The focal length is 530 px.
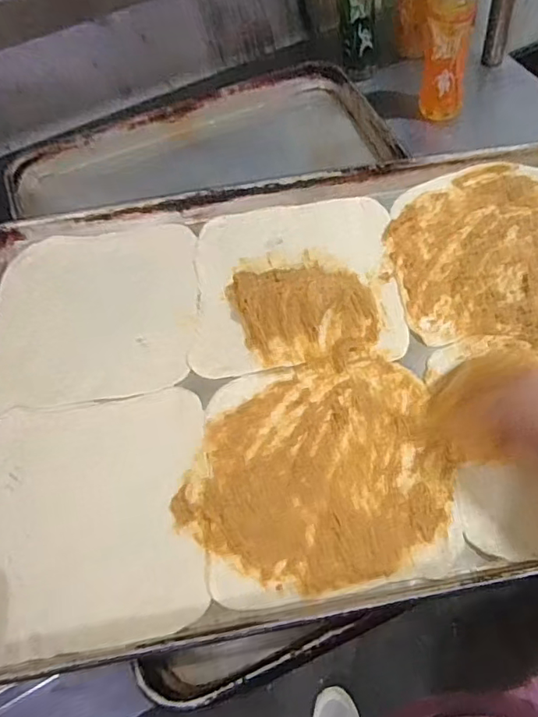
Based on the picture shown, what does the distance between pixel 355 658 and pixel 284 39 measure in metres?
1.30

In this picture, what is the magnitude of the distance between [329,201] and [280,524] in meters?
0.33

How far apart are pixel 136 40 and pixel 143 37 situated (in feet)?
0.05

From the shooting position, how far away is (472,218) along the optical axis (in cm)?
51.0

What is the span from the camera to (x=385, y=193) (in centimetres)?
54.1

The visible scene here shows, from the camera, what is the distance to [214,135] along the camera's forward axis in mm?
686

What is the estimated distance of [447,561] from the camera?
1.153ft

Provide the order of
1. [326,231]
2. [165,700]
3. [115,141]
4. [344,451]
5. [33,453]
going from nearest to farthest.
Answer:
1. [165,700]
2. [344,451]
3. [33,453]
4. [326,231]
5. [115,141]

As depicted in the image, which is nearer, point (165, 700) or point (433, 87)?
point (165, 700)

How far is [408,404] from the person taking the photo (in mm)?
419

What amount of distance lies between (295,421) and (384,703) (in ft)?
3.31

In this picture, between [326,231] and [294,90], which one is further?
[294,90]

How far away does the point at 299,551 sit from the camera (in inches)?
14.89

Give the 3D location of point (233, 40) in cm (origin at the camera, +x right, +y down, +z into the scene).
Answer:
(-4.8, -57.2, 105.6)

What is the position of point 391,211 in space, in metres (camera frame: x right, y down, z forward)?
(0.126, -0.143, 0.530)

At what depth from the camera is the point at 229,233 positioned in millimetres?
552

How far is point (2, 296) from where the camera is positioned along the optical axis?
1.817 feet

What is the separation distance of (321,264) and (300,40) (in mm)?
762

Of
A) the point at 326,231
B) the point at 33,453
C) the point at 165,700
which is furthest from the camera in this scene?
the point at 326,231

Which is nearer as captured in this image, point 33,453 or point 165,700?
point 165,700

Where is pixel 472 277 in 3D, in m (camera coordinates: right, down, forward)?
(0.191, -0.074, 0.473)

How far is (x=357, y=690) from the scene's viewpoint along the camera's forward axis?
1.12 meters

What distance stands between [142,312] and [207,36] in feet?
2.42
